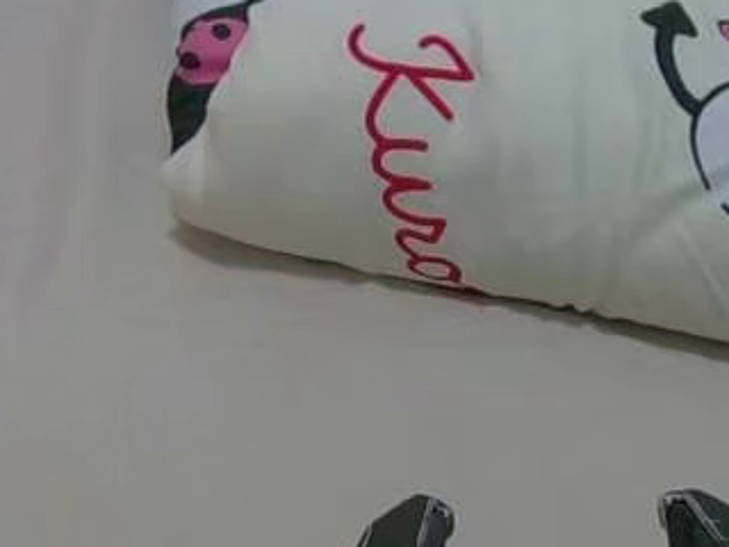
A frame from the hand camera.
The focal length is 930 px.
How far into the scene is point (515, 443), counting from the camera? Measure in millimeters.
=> 335
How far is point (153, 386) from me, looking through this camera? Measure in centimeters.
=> 36.0
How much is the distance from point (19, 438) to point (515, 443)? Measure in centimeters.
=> 17.6
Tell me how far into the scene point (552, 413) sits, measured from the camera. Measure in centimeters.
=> 34.5
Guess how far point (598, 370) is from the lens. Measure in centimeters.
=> 36.1
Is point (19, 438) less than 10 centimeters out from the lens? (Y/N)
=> N
